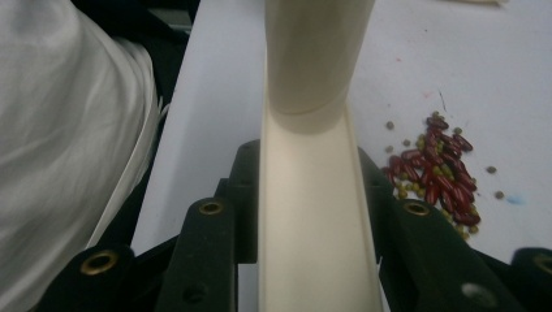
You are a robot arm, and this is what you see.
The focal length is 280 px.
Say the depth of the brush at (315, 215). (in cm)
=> 7.5
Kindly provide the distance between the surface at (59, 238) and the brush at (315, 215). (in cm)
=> 17.1
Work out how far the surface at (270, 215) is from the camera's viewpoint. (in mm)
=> 75
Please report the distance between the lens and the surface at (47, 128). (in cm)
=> 16.9
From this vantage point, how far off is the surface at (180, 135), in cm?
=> 18.5
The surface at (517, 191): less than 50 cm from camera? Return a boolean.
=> True
